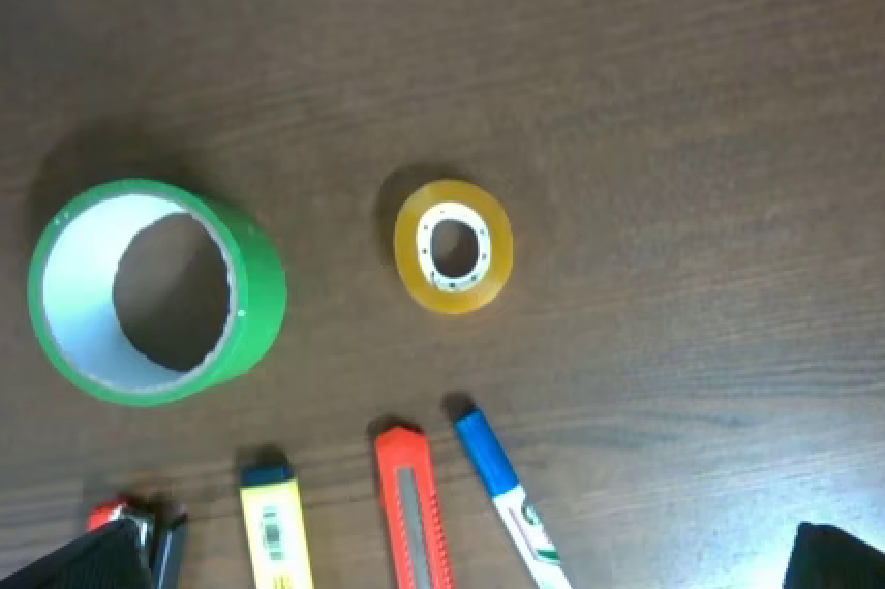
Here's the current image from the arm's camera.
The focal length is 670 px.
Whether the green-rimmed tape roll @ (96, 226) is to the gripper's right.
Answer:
No
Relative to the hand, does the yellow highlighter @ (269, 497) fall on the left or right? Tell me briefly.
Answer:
The answer is left.
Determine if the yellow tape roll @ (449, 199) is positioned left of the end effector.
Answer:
Yes
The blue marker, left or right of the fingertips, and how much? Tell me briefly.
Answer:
0.1 inches right.
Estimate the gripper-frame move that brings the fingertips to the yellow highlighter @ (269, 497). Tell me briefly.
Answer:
Move 3.7 inches left, 5.1 inches down and 6.5 inches forward.
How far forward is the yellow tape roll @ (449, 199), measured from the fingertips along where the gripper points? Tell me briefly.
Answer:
About 8.3 inches along the axis.
